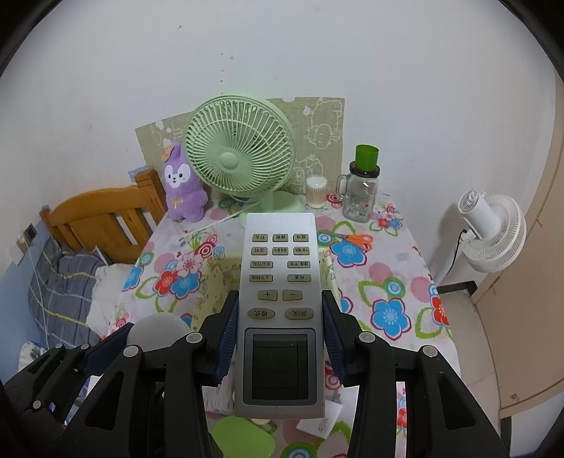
<question>Quick one: depth of pixel (446, 225)? No need to be exact. Reply in plain English.</question>
<answer>The range from the camera to pixel (446, 225) is 0.69 m.</answer>
<question>Tell me if pixel (268, 253) is farther away than pixel (109, 326). True or false?</question>
<answer>false</answer>
<question>Is pixel (302, 300) more remote from the camera than pixel (288, 161)? True or false?</question>
<answer>false</answer>
<question>What's the distance to pixel (236, 330) from the camera position? No need to be exact. Reply in plain English.</question>
<answer>In camera coordinates, pixel (236, 330) has a depth of 0.10 m.</answer>
<question>Find the distance between pixel (288, 161) and pixel (109, 326). No need to be exact. Reply in plain English.</question>
<answer>The vector from pixel (288, 161) to pixel (109, 326) has a length of 0.52 m.</answer>
<question>Estimate how far from the lens pixel (112, 135) is. No need to be exact. Reply in plain English.</question>
<answer>The range from the camera to pixel (112, 135) is 0.48 m.</answer>
